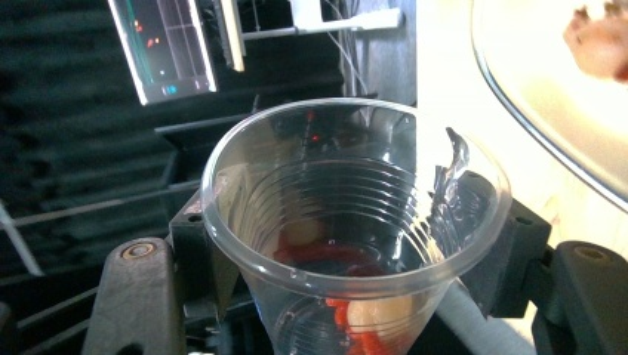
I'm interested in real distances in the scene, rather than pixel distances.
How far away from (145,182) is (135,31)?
0.874 metres

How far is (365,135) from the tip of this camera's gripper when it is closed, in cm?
2.7

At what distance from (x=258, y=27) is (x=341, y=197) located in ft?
5.690

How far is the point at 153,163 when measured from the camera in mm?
1885

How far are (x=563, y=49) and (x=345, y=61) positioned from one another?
1994 mm

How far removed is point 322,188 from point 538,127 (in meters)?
0.092

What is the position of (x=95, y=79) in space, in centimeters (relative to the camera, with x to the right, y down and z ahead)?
(-112.7, -51.0, 165.1)

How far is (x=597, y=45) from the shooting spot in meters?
0.117

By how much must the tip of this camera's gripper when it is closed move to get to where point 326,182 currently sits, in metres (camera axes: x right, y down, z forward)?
(-0.005, -0.004, 0.022)

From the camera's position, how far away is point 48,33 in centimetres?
153.7

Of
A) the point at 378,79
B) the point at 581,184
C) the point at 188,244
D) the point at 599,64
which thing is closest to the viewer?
the point at 188,244

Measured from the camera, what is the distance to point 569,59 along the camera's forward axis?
13.6 centimetres

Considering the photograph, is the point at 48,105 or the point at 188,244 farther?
the point at 48,105

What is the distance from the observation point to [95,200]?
187.7 cm

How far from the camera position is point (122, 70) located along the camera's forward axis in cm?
166.7

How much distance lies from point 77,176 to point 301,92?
1385 millimetres

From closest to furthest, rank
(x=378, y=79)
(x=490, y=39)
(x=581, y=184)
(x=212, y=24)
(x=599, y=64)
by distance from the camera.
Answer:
(x=599, y=64)
(x=490, y=39)
(x=581, y=184)
(x=212, y=24)
(x=378, y=79)

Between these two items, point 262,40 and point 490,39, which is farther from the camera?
point 262,40

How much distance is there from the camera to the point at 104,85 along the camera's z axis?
65.76 inches

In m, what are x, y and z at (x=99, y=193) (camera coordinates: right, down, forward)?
(-1.248, 0.093, 1.869)

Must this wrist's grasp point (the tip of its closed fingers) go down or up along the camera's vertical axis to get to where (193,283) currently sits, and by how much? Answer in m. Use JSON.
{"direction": "down", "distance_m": 0.019}

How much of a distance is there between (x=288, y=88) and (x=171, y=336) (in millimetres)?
2015

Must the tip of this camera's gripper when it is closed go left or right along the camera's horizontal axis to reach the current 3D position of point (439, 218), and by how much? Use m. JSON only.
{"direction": "right", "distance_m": 0.030}

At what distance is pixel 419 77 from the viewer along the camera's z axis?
0.403 meters

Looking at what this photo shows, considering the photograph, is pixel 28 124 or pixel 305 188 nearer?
pixel 305 188

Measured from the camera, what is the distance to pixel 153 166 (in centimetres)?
189.2

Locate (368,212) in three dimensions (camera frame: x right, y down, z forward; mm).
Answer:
(24, 15, 140)
